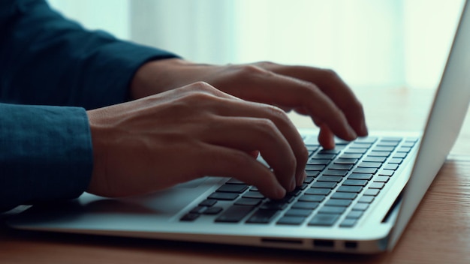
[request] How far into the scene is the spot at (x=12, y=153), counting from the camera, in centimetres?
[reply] Looks like 67.0 centimetres.
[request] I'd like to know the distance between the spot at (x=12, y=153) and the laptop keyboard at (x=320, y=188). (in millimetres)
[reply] Approximately 218 millimetres.
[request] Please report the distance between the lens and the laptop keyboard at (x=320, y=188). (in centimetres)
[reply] Around 70.6 centimetres.
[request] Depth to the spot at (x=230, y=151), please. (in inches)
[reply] About 26.9 inches from the camera.
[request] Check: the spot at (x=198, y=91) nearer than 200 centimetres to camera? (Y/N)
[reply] Y.
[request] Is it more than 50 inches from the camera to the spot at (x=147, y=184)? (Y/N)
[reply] N.
